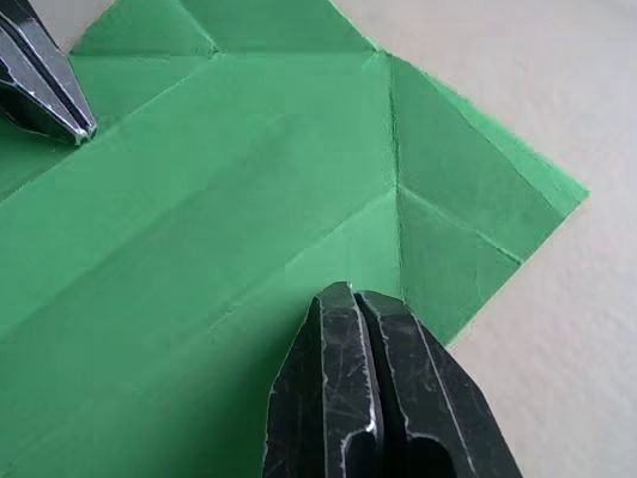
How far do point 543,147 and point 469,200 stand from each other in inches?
1.02

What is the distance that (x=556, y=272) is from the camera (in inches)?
4.11

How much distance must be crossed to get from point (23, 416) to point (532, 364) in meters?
0.107

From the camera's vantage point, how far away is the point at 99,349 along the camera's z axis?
0.103 m

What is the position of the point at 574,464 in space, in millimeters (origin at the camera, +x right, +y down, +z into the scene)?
(48, 43, 87)

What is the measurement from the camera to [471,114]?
0.414ft

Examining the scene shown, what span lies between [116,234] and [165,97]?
0.045 metres

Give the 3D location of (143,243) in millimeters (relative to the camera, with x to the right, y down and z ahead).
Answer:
(-43, 1, 115)

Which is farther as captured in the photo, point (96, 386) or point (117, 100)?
point (117, 100)

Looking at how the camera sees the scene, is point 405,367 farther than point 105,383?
No

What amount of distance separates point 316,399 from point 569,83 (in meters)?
0.118

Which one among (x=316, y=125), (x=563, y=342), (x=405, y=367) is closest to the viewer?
(x=405, y=367)

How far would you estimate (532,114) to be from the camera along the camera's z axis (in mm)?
125

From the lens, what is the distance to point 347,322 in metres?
0.075

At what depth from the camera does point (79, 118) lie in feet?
0.402

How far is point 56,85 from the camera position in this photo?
0.119 m

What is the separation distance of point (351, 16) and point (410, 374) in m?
0.123

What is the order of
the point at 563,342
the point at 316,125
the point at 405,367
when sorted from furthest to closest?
1. the point at 316,125
2. the point at 563,342
3. the point at 405,367

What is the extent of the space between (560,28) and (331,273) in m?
0.107

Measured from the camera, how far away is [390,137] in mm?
125

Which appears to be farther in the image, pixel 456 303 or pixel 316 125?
pixel 316 125

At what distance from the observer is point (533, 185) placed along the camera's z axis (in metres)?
0.115

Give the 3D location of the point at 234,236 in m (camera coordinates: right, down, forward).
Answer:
(-0.020, -0.001, 0.114)
